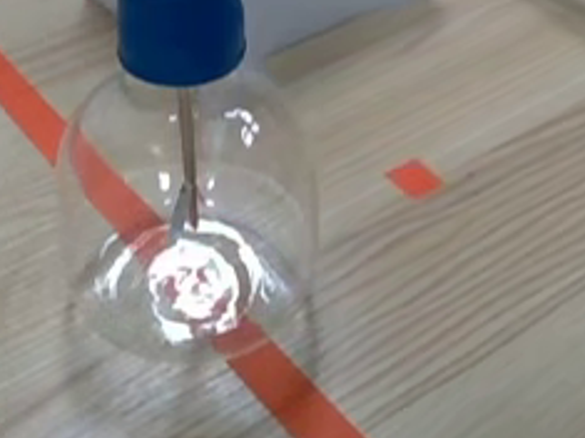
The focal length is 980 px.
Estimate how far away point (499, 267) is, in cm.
38.5
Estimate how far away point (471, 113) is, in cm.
46.1
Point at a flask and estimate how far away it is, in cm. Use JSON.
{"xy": [187, 187], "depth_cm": 30.6}
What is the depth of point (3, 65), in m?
0.499
